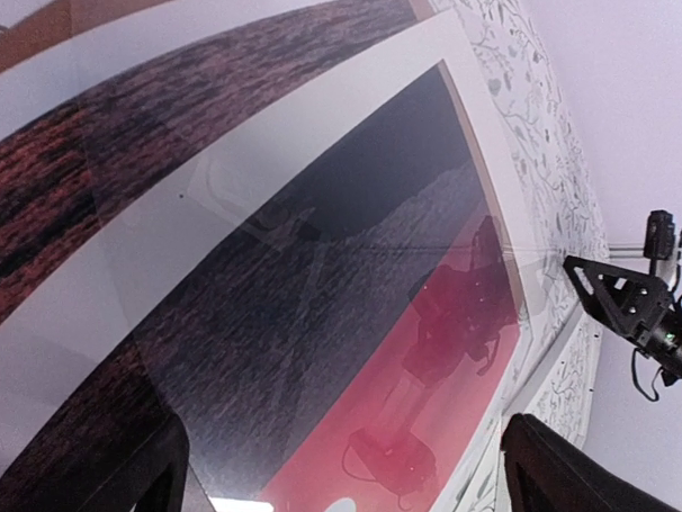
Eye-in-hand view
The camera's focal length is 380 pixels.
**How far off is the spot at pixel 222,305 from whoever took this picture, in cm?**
11.1 centimeters

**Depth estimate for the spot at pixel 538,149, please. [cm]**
33.4 centimeters

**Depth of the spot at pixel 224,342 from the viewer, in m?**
0.111 meters

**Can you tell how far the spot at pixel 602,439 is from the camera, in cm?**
66.0 centimeters

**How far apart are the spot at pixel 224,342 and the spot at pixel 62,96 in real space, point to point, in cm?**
8.5 centimeters

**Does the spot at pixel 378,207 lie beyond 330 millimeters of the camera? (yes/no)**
no

